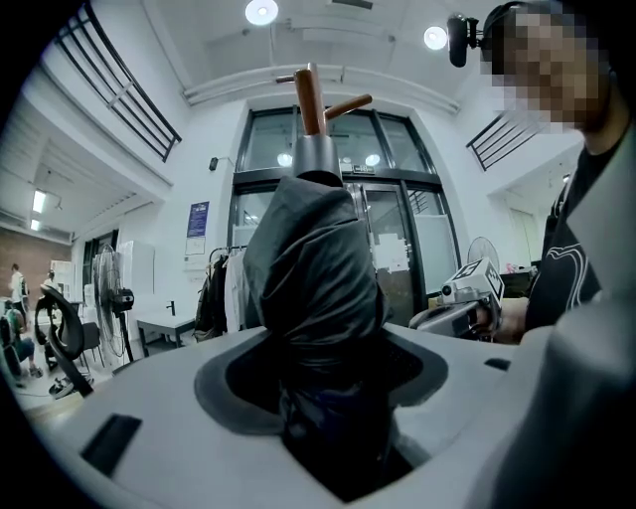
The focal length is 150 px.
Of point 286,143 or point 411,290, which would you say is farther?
point 286,143

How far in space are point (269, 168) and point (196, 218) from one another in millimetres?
1183

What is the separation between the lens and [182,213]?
4.908 ft

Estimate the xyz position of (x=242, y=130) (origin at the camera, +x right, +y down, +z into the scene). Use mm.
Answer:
(-1327, -2105, 1995)

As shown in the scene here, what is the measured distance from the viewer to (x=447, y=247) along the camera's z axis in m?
2.048

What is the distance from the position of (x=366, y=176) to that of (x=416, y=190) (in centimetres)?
100.9

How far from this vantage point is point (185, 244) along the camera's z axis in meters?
1.439

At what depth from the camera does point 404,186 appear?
2.023 meters

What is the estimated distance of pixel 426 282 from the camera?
6.305ft

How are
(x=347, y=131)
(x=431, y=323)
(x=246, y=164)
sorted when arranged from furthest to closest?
1. (x=347, y=131)
2. (x=246, y=164)
3. (x=431, y=323)

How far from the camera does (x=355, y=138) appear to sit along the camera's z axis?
2316 mm

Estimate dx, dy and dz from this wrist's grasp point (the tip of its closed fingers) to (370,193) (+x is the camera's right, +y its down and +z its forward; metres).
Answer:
(0.709, -0.902, 1.897)

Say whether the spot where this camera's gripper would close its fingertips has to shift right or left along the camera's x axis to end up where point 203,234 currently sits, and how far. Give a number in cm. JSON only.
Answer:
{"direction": "left", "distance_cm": 135.9}

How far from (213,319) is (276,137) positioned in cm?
283.6

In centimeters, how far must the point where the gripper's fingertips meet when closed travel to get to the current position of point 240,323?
135.5

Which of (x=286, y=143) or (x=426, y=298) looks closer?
(x=426, y=298)

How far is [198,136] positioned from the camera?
5.579 ft

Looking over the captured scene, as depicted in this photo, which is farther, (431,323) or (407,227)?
(407,227)

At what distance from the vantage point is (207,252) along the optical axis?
56.97 inches

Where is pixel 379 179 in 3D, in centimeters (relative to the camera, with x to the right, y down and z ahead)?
(88.1, -109.2, 202.5)

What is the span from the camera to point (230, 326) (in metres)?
1.072

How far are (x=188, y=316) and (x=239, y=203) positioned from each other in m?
1.625

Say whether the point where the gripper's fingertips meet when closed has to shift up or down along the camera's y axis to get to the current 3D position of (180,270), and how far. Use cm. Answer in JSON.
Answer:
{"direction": "down", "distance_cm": 16.4}

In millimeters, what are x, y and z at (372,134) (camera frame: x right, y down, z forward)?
(1007, -2283, 2376)

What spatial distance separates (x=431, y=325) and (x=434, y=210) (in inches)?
114.70

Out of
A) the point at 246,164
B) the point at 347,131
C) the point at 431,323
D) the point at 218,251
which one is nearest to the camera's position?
the point at 431,323

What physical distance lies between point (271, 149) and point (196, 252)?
1954mm
